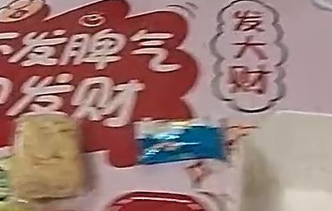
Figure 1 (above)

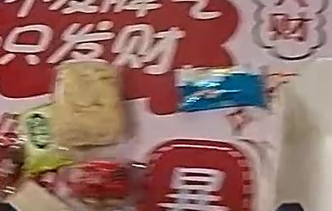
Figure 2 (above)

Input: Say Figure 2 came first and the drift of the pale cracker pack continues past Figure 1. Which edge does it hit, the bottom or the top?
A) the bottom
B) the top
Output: A
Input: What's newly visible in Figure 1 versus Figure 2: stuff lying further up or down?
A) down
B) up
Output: B
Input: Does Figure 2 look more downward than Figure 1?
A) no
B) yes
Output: B
